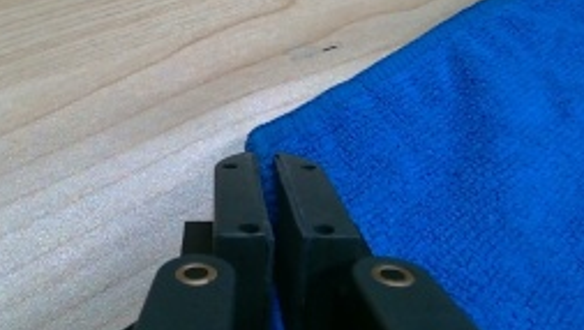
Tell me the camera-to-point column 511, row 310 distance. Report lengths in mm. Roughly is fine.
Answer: The z-distance from the camera to point column 511, row 310 is 113mm.
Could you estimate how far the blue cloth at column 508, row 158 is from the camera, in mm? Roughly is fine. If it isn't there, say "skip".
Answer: The depth of the blue cloth at column 508, row 158 is 157mm.
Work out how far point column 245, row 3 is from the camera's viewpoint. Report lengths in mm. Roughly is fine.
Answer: Along the camera's viewing axis, point column 245, row 3 is 156mm out.
